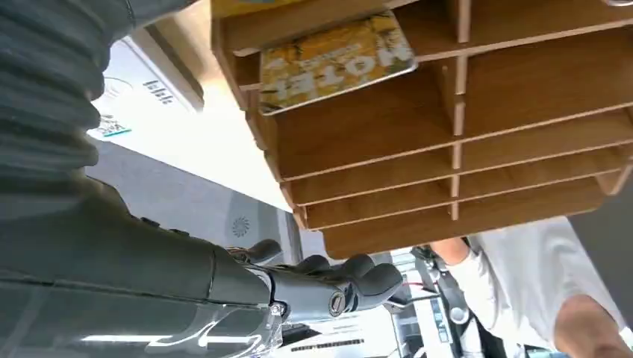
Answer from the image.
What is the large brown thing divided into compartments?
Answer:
It is a wooden rack with dividers.
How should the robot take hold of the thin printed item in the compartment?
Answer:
Pinch it gently by its edge.
How far is the spot at pixel x=278, y=98 from me, looking through this camera? Roughly is fine.
Answer:
I'd estimate 0.11 m.
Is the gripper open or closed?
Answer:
The gripper looks open, with its dark fingers extended and nothing held between them.
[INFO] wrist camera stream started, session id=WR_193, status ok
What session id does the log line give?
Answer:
The session id is WR_193.
